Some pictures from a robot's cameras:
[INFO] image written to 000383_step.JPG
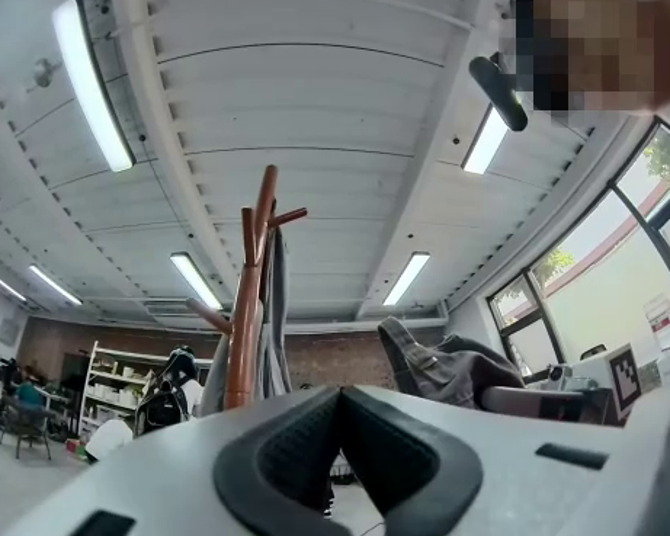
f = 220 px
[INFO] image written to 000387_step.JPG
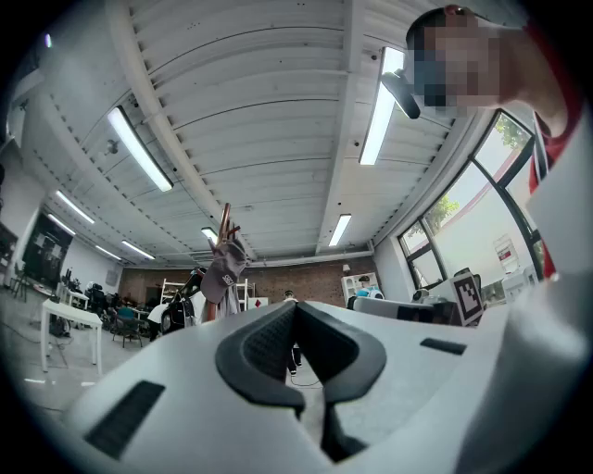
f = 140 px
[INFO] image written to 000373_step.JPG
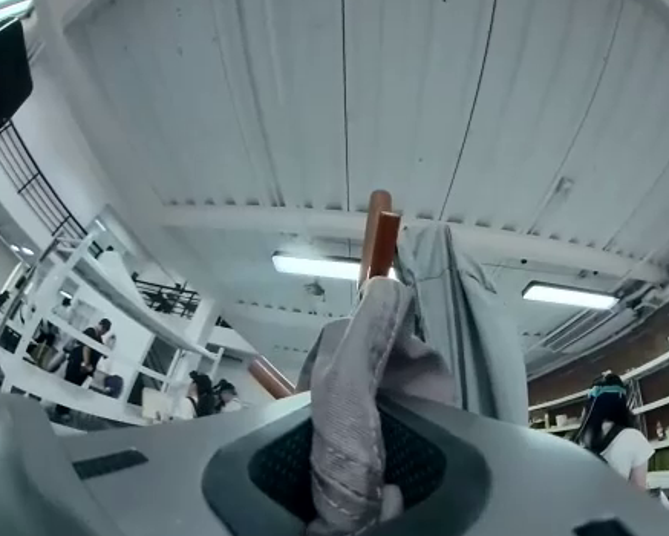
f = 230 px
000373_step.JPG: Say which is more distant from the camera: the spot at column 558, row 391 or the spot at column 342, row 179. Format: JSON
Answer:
{"answer": "spot at column 558, row 391"}
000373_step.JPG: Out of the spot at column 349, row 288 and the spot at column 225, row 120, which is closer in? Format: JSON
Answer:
{"answer": "spot at column 225, row 120"}
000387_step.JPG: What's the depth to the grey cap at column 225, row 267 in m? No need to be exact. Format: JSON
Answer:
{"answer_m": 0.5}
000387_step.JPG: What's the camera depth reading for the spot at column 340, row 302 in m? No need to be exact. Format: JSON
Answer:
{"answer_m": 3.6}
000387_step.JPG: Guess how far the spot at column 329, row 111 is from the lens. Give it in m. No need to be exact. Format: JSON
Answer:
{"answer_m": 1.1}
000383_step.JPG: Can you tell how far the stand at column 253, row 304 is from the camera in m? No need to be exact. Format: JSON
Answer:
{"answer_m": 0.3}
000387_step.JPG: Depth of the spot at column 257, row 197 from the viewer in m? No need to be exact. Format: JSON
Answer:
{"answer_m": 2.2}
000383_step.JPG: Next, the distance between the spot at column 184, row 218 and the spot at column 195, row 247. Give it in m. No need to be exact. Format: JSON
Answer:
{"answer_m": 0.4}
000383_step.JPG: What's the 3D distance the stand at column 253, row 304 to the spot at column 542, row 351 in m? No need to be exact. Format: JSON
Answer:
{"answer_m": 3.8}
